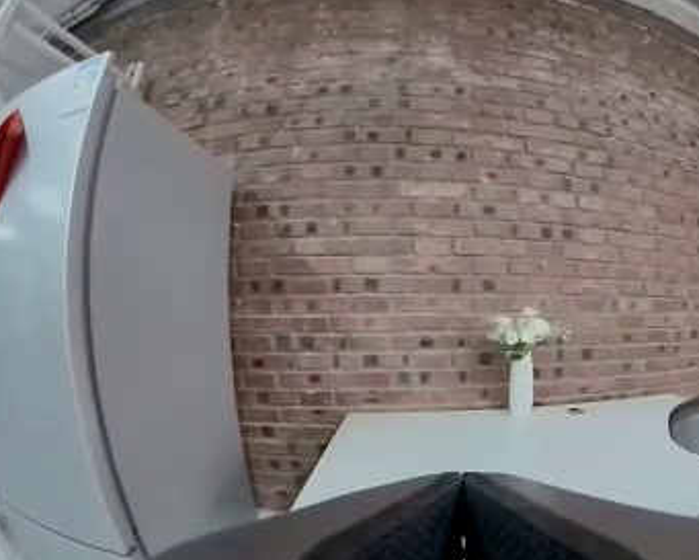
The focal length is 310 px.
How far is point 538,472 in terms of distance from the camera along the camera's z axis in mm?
473

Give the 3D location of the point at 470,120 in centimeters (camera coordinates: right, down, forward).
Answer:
(36.3, -54.7, 93.2)

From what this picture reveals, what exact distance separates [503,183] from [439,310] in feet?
1.527

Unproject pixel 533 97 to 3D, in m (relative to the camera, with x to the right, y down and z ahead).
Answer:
(0.590, -0.679, 0.895)

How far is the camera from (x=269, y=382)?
3.327 feet

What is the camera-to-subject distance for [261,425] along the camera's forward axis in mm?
1016

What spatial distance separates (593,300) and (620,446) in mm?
515

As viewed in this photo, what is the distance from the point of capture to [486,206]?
905mm

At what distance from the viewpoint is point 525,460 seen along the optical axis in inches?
20.91

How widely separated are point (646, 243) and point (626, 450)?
30.81 inches

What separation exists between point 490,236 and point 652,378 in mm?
848

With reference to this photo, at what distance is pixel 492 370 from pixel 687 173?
3.877 feet

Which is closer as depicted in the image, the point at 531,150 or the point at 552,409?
the point at 552,409

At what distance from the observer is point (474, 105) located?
933mm

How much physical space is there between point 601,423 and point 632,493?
364 millimetres

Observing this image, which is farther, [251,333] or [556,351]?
[251,333]

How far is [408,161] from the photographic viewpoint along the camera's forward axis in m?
0.962

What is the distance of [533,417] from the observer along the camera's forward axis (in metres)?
0.748

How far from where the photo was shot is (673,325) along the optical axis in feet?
2.387

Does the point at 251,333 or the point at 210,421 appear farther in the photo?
the point at 251,333

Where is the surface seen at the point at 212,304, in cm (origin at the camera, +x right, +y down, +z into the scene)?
(-38.7, 6.1, 89.9)
